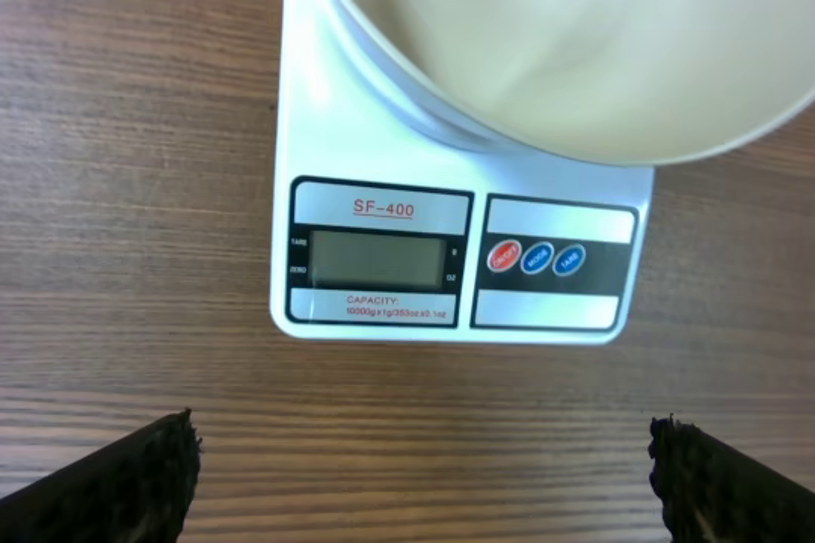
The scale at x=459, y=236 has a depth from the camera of 7.5 inches.
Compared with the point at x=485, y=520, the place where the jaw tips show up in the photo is higher.
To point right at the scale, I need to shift 0.4 inches right and 0.0 inches up.
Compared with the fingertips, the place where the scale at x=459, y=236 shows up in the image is higher.
